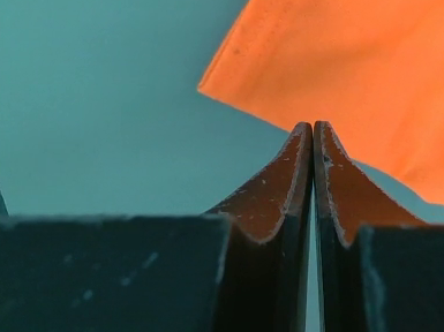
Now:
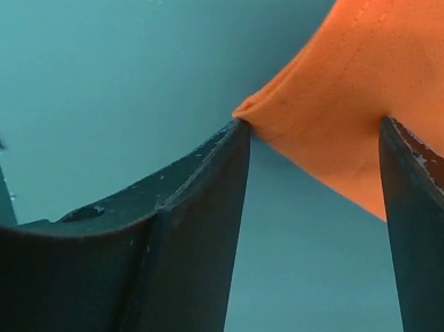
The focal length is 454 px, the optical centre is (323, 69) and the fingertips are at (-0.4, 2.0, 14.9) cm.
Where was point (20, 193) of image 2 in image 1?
[0, 158]
